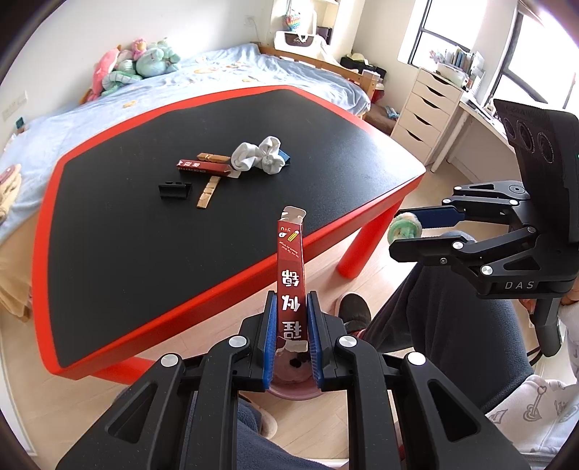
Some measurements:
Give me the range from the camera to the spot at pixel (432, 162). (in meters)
About 1.375 m from the camera.

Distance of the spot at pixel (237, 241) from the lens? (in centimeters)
The spot at pixel (237, 241) sits about 23.0 cm away.

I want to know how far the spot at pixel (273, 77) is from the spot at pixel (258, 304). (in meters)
Best guess: 0.999 m.

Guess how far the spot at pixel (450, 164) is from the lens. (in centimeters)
Looks like 154.6 cm.

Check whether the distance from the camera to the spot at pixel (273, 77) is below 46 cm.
nope

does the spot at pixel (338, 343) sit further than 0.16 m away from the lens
nope

